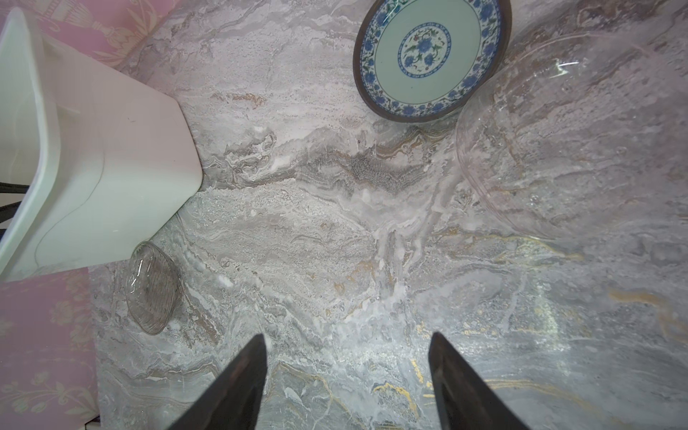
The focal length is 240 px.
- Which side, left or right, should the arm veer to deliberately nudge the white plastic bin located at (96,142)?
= left
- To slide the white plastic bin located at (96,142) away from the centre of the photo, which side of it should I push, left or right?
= right
